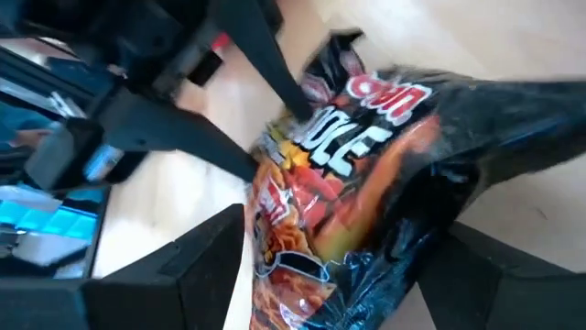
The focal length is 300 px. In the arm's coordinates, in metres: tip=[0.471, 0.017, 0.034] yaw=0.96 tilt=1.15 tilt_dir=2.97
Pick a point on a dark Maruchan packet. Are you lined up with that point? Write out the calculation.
Dark Maruchan packet: at (417, 136)
Spot straight below the gripper: (321, 215)
Offset right in the image ≈ 0.044 m
Offset up in the image ≈ 0.003 m
Image right, in the arm's axes = (cos(yaw), sin(yaw)) = (cos(0.96), sin(0.96)) = (0.574, 0.819)
Image up, in the arm's axes = (-sin(yaw), cos(yaw)) = (-0.819, 0.574)
Move = offset right * image right + offset up * image up = 0.044 * (0.574, 0.819) + 0.003 * (-0.819, 0.574) = (0.023, 0.038) m
New position = tip + move = (0.471, 0.017) + (0.023, 0.038) = (0.494, 0.055) m
Distance to move = sqrt(0.023^2 + 0.038^2) = 0.044 m
Lined up (within 0.02 m)? 0.044 >= 0.02, so no
